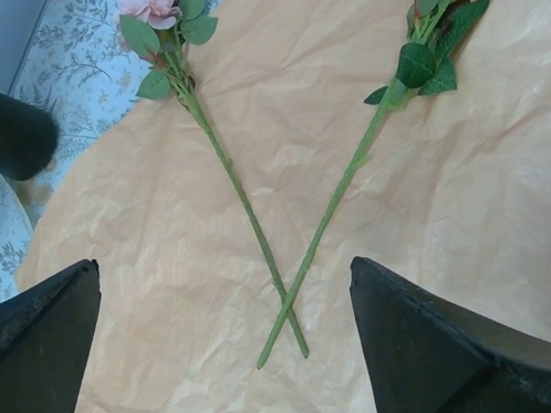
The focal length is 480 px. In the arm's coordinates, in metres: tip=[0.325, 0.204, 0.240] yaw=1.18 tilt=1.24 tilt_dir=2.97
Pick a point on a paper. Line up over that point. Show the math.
Paper: pixel (517, 203)
Spot straight below the gripper: (405, 318)
Error right in the image ≈ 0.080 m
Error up in the image ≈ 0.065 m
Image right, in the arm's axes = (cos(yaw), sin(yaw)) = (cos(1.18), sin(1.18)) = (0.381, 0.925)
Image up, in the arm's axes = (-sin(yaw), cos(yaw)) = (-0.925, 0.381)
Move = error right × image right + error up × image up = 0.080 × (0.381, 0.925) + 0.065 × (-0.925, 0.381) = (-0.030, 0.099) m
New position = tip + move = (0.325, 0.204) + (-0.030, 0.099) = (0.295, 0.303) m
Distance to move = √((-0.030)² + 0.099²) = 0.103 m
Lined up before moving (within 0.02 m)? 0.103 ≥ 0.02, so no
